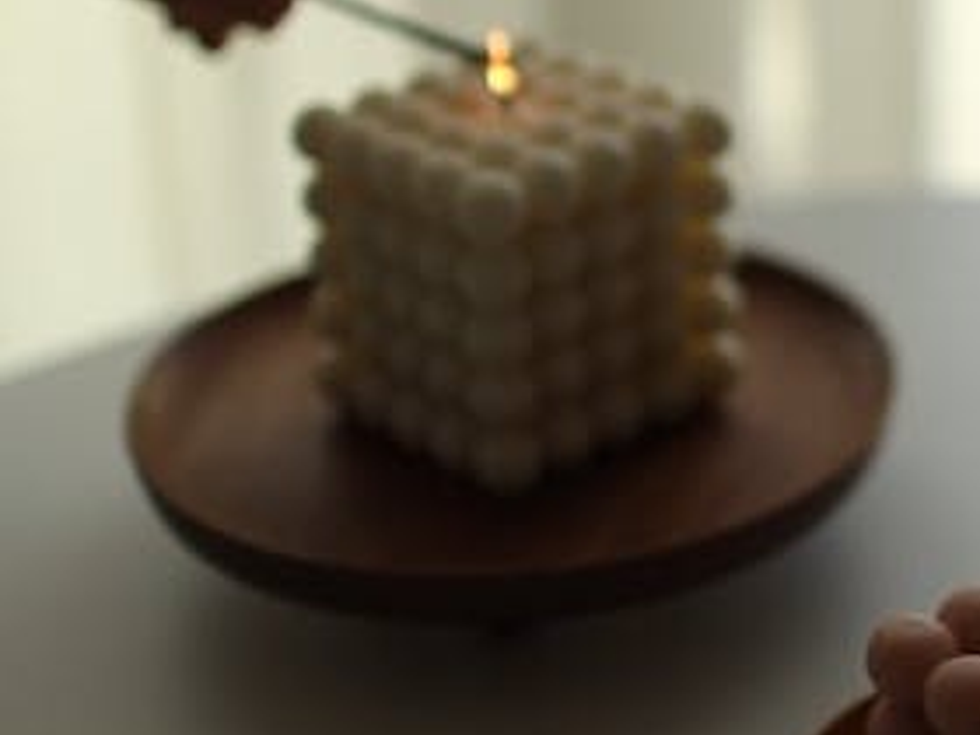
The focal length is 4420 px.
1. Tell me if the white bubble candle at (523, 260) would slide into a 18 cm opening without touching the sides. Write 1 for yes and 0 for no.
1
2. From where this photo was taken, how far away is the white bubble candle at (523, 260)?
100.4 cm
